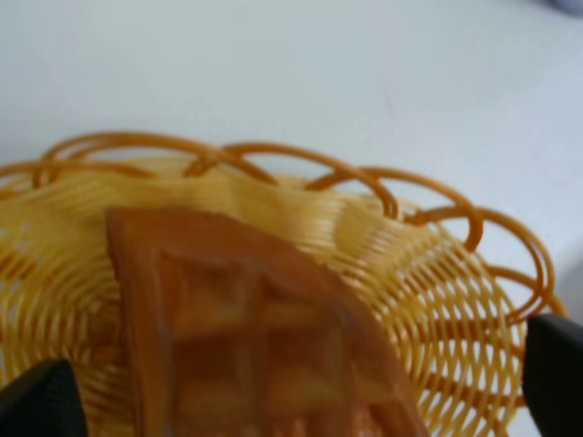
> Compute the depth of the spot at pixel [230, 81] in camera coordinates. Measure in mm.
158 millimeters
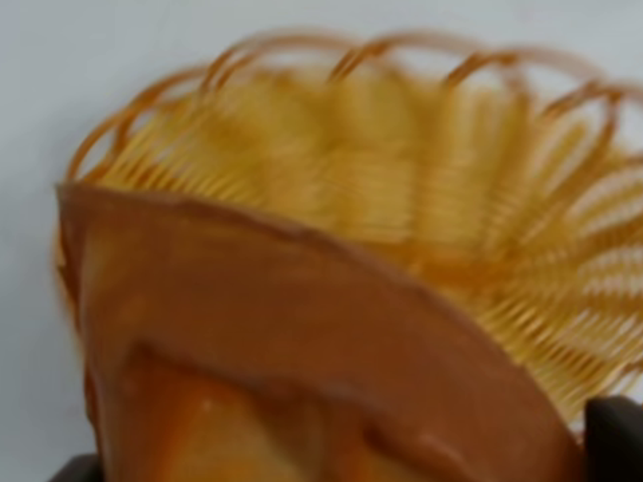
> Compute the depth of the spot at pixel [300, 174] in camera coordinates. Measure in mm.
250 millimeters
